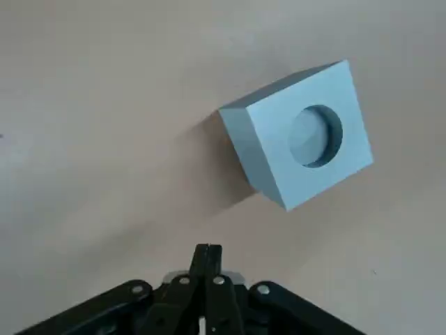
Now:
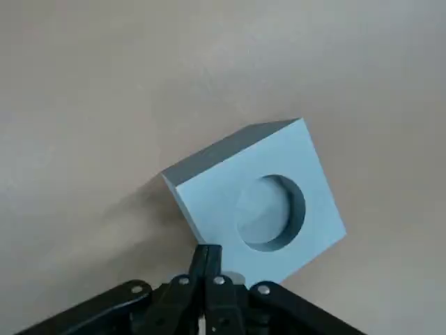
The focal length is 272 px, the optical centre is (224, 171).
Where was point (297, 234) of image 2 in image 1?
[334, 156]
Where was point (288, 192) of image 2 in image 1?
[328, 124]
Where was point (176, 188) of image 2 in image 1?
[246, 108]
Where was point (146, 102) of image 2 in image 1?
[208, 48]
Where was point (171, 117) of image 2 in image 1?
[228, 63]
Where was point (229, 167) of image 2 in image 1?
[286, 96]
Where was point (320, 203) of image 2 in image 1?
[354, 132]
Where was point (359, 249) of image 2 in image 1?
[378, 193]
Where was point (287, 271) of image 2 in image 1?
[324, 185]
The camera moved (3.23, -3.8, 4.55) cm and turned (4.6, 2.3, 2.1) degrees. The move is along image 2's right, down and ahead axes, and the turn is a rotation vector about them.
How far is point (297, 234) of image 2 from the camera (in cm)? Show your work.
Match in image 1: (334, 156)
Lens distortion: small
Without the rotation = (334, 156) rotated by (-4.6, -2.3, -2.1) degrees = (321, 174)
Parallax in y = 174 − 234 = -60 px
Pixels from centre = 174 − 171 = 3 px
Depth = (focal length × move down − pixels from centre × move ahead) ÷ parallax = (272 × (-3.8) − 3 × 4.55) ÷ (-60) = (-1033.6 − 13.65) ÷ (-60) = -1047.25 ÷ (-60) = 17.5 cm
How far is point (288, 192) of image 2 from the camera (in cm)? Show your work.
Match in image 1: (328, 124)
Lens distortion: small
Without the rotation = (328, 124) rotated by (-4.6, -2.3, -2.1) degrees = (313, 143)
Parallax in y = 143 − 192 = -49 px
Pixels from centre = 143 − 171 = -28 px
Depth = (focal length × move down − pixels from centre × move ahead) ÷ parallax = (272 × (-3.8) − (-28) × 4.55) ÷ (-49) = (-1033.6 − (-127.4)) ÷ (-49) = -906.2 ÷ (-49) = 18.5 cm
